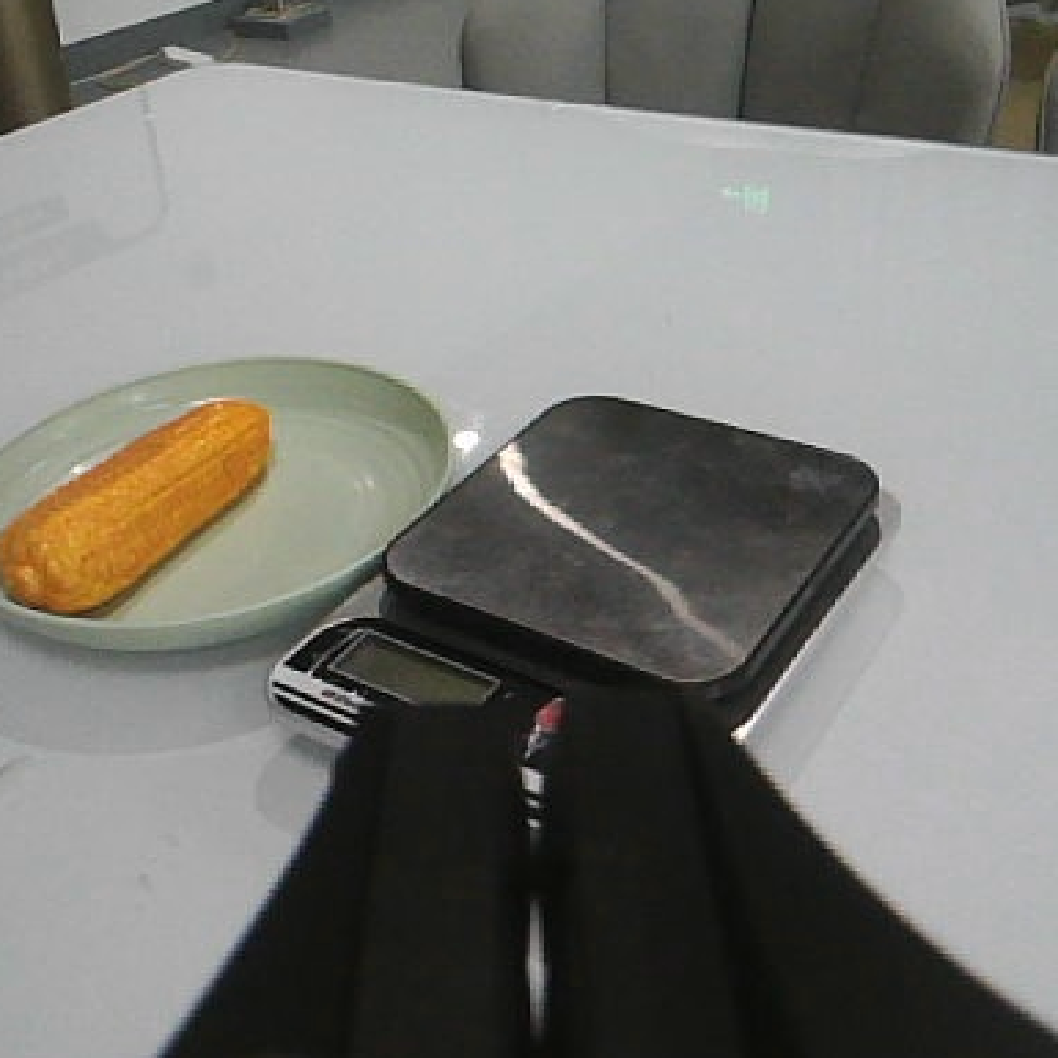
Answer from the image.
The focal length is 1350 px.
What's your best estimate of how long the corn @ (108,526) is? Reply in plain English.
Answer:
It comes to about 0.125 m.
How far from the corn @ (108,526) is the plate @ (358,443)? Reply in plain English.
Answer:
Around 0.128 m, point to point.
Looking at the picture, what's the actual width of the corn @ (108,526)? Reply in plain English.
Answer:
I'd put it at 0.042 m.
Which one's nearer, the corn @ (108,526) or the plate @ (358,443)? Reply in plain English.
Answer:
The corn is nearer the lens.
